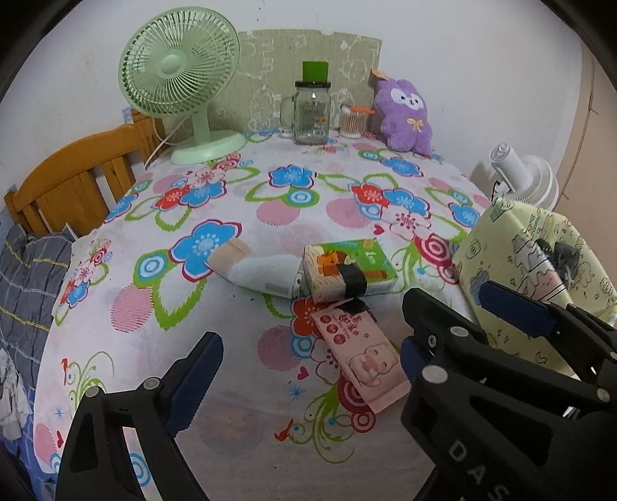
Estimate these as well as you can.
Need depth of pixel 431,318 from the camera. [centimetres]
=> 9.1 centimetres.
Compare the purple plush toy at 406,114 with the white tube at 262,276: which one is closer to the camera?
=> The white tube.
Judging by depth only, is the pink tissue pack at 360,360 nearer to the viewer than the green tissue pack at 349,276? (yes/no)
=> Yes.
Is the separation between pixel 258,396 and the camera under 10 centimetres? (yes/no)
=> No.
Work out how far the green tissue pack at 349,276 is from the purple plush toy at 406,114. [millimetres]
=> 469 millimetres.
